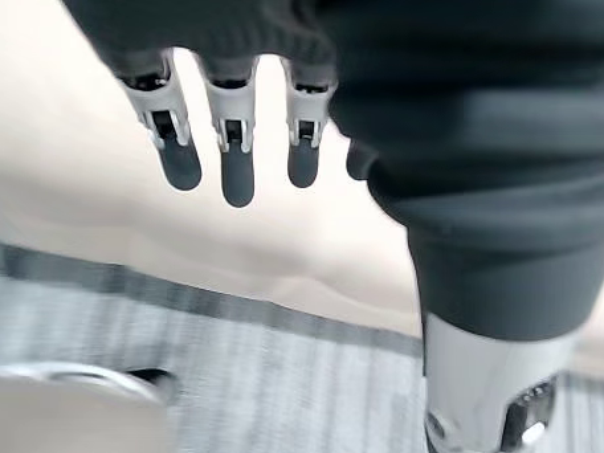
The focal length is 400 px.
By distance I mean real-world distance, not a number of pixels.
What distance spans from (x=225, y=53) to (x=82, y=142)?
7.22 inches

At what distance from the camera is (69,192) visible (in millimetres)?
256

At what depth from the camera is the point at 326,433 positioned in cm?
62.5

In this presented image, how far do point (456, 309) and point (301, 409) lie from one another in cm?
63.1

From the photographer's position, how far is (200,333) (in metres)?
0.601

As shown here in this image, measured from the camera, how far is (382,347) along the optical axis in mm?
712

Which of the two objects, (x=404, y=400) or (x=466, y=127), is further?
(x=404, y=400)

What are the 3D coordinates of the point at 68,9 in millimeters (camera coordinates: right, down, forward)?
(-41, -38, 76)

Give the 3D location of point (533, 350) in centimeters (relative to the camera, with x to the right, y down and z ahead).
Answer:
(3.5, 1.9, 5.9)

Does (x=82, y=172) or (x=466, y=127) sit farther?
(x=82, y=172)

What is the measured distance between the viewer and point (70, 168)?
24.0 cm

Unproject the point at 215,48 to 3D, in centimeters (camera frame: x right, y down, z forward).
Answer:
(-1.6, -3.3, 7.9)

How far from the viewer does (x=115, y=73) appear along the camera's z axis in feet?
0.357

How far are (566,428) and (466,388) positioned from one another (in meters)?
1.012

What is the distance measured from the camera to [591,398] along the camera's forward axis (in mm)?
869

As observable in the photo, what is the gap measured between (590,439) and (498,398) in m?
1.071

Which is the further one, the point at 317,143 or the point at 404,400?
the point at 404,400

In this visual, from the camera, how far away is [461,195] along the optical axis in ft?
0.178

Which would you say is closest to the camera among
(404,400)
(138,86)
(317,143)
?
(138,86)

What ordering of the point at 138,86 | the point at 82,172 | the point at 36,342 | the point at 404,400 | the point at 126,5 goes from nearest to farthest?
1. the point at 126,5
2. the point at 138,86
3. the point at 82,172
4. the point at 36,342
5. the point at 404,400

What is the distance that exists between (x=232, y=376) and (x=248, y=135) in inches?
20.51

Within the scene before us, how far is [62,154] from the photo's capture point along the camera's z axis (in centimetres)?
23.2

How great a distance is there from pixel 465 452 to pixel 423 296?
0.113ft
